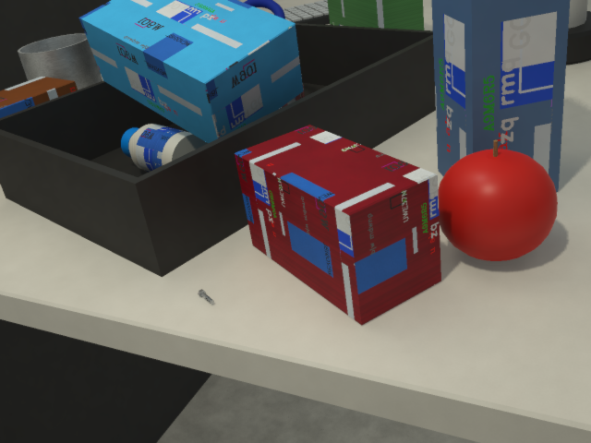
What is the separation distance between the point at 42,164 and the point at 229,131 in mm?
155

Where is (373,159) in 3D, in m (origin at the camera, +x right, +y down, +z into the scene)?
(0.049, -0.039, 0.406)

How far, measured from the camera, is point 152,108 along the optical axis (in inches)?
22.70

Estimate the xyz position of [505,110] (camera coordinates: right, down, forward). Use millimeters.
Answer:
(146, -77, 453)

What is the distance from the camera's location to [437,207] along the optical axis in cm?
38.6

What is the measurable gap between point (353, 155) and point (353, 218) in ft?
0.250

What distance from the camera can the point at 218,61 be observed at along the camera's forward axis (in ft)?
1.637

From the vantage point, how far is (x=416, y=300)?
1.312 feet

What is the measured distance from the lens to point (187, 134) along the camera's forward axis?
22.64 inches

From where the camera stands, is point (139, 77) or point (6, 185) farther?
point (6, 185)

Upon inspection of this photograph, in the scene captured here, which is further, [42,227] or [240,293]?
[42,227]

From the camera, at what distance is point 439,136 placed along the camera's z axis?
0.529m

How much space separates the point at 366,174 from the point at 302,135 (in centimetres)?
8.7

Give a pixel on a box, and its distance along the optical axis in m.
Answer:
(197, 60), 0.503 m

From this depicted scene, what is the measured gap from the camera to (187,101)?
0.519m

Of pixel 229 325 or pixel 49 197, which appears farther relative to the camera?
pixel 49 197

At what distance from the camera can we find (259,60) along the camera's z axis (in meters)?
0.512

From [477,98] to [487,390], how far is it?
0.208 metres
